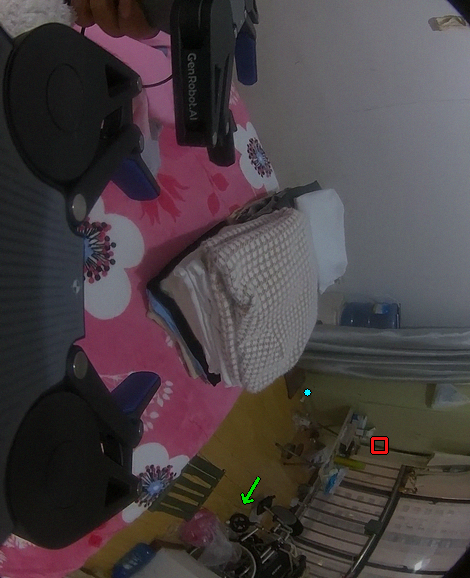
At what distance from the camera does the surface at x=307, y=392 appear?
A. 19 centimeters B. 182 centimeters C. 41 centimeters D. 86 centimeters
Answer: B.
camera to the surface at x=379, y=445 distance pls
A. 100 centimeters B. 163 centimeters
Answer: B.
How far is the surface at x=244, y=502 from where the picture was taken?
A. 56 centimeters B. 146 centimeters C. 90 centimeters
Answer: B.
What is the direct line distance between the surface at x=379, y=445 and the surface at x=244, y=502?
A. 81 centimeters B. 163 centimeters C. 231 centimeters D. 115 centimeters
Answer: D.
